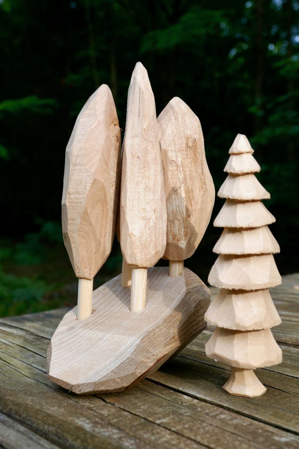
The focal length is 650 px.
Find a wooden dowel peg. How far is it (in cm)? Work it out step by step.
Location: (138, 288)
Opposite edges: (137, 311), (140, 268)
Apparent size = sqrt((140 - 137)**2 + (311 - 268)**2) = 43 px
Physical size ~ 2.3 cm
Depth = focal length * physical size / apparent size = 650 * 2.3 / 43 = 34.8 cm
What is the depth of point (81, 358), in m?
0.331
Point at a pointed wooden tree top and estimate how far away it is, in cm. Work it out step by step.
Location: (141, 179)
Opposite edges: (139, 62), (143, 265)
Apparent size = sqrt((143 - 139)**2 + (265 - 62)**2) = 203 px
Physical size ~ 10.8 cm
Depth = focal length * physical size / apparent size = 650 * 10.8 / 203 = 34.6 cm
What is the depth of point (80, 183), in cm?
33.9
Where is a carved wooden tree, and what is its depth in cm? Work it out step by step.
Location: (244, 276)
Opposite edges: (241, 134), (244, 394)
Apparent size = sqrt((244 - 241)**2 + (394 - 134)**2) = 260 px
Physical size ~ 12.7 cm
Depth = focal length * physical size / apparent size = 650 * 12.7 / 260 = 31.8 cm
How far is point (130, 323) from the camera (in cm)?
34.5
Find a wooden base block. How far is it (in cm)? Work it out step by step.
Location: (126, 334)
Opposite edges: (50, 377), (207, 288)
Apparent size = sqrt((207 - 50)**2 + (377 - 288)**2) = 180 px
Physical size ~ 9.5 cm
Depth = focal length * physical size / apparent size = 650 * 9.5 / 180 = 34.3 cm
